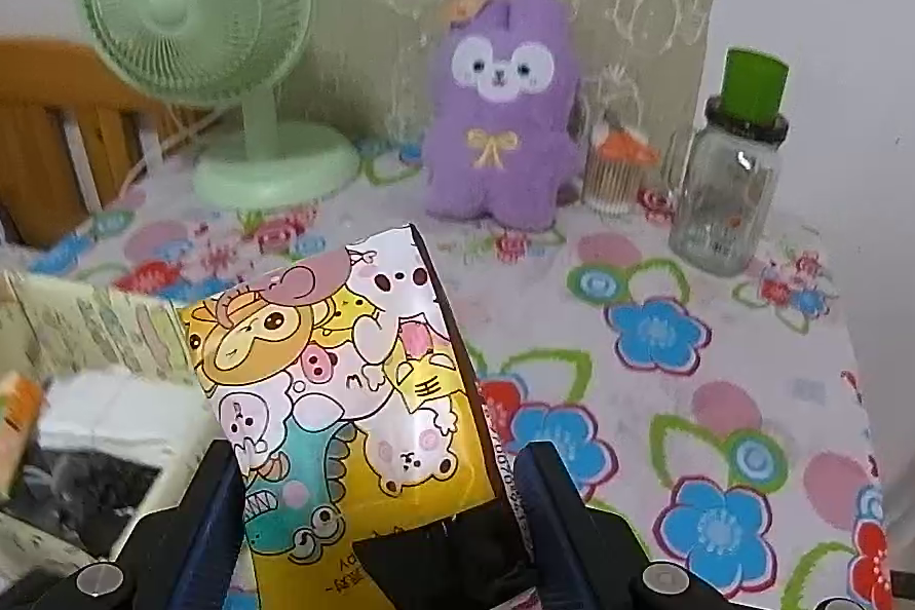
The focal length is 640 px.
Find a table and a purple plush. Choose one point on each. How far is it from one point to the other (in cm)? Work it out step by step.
Table: pixel (726, 416), depth ≈ 37.1 cm
Purple plush: pixel (495, 128), depth ≈ 51.8 cm
Gap in the image plane ≈ 25.8 cm
Depth gap = 51.8 − 37.1 = 14.7 cm
Distance = √(gap in the image plane² + depth gap²) = √(25.8² + 14.7²) = 29.7 cm
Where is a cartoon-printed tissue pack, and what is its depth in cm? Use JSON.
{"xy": [356, 416], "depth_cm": 10.4}
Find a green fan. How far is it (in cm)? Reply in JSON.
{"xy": [202, 26], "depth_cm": 44.2}
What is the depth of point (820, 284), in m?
0.477
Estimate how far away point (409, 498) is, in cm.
10.0
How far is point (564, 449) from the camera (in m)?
0.362
